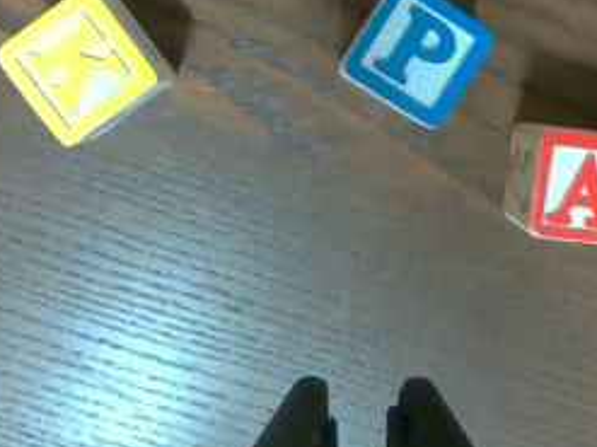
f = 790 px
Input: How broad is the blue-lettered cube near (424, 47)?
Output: 31 millimeters.
